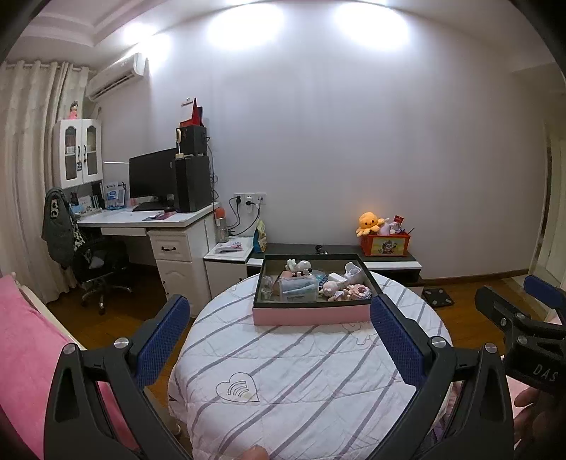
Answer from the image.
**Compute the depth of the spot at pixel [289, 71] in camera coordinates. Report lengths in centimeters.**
130.4 cm from the camera.

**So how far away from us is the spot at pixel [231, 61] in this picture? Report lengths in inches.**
I'd say 51.9 in.

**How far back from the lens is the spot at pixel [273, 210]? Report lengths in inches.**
Its depth is about 64.9 in.

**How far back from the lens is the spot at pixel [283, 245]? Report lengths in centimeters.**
Close to 168.9 cm.

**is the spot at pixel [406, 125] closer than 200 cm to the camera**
Yes.

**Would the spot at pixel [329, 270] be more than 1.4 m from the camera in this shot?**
No.

